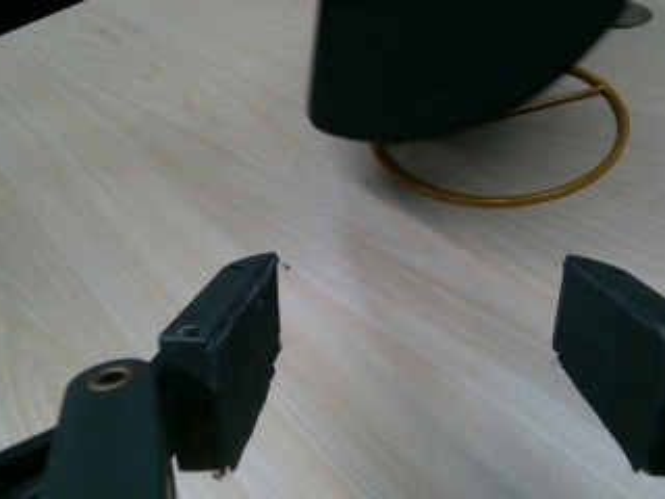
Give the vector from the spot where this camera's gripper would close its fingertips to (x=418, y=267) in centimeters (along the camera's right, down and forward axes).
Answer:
(2.3, 0.2, 10.7)

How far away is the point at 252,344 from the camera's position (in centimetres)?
8.3

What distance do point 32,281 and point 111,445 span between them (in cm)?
25.8

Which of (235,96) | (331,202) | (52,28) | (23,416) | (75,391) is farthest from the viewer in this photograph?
(52,28)

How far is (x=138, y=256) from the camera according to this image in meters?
0.265

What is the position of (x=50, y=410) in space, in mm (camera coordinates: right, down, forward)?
(-123, 71, 210)

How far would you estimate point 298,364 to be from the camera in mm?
198

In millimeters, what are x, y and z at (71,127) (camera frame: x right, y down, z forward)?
(-208, -98, 381)

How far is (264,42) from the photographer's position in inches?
16.32

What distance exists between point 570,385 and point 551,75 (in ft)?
0.373

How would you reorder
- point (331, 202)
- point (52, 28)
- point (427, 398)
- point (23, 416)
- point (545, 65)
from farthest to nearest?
point (52, 28) > point (331, 202) > point (23, 416) > point (427, 398) > point (545, 65)

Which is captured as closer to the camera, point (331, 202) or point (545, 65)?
point (545, 65)

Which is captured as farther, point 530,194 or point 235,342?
point 530,194

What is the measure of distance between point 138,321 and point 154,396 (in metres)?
0.186

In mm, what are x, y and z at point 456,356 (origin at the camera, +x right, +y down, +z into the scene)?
(52, 45, 185)

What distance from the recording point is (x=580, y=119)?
10.35 inches

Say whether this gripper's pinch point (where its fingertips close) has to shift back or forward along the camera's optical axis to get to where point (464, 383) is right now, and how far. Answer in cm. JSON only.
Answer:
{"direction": "forward", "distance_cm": 6.5}

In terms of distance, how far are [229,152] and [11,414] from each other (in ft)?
0.609

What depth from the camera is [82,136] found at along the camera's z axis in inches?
14.45

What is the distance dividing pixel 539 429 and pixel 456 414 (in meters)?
0.030

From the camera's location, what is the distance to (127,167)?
32.5 cm

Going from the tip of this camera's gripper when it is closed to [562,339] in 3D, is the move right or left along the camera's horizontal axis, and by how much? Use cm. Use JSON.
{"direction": "right", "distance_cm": 3.2}

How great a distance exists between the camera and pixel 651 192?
217mm

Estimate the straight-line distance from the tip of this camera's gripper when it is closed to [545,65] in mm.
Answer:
81

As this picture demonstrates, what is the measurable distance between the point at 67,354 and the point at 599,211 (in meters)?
0.271

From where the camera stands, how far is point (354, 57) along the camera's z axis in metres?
0.164

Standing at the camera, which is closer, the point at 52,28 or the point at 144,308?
the point at 144,308
